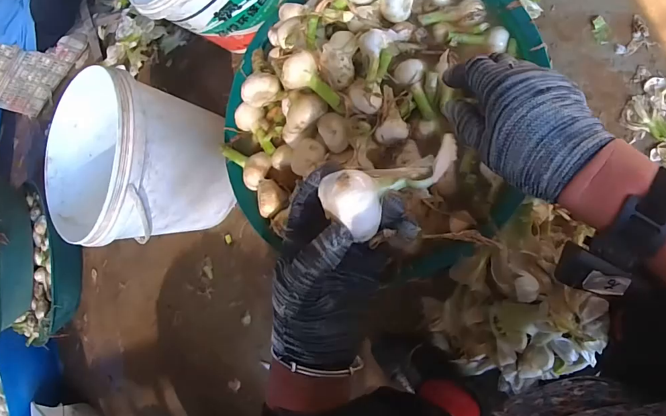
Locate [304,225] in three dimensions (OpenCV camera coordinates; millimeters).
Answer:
(-22, 13, 312)

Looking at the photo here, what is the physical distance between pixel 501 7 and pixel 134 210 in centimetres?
65.6

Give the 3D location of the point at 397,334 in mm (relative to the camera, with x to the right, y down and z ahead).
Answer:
(108, 227, 716)

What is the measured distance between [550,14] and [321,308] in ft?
2.240

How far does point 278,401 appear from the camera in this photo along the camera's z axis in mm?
290

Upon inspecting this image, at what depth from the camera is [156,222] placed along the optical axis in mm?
715

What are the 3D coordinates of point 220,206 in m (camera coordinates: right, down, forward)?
(-0.247, -0.003, 0.879)

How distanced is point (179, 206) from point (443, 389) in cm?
56.2

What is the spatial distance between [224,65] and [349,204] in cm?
80.8

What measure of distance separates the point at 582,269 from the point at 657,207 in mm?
68

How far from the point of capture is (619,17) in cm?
56.9

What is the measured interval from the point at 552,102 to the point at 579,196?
65 mm

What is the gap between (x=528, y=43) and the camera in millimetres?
496

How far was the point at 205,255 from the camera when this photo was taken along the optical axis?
0.937 m

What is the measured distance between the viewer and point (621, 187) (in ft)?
0.665

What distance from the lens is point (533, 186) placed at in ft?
0.802

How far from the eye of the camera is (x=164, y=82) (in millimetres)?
1062

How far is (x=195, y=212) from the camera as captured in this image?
80.3 centimetres
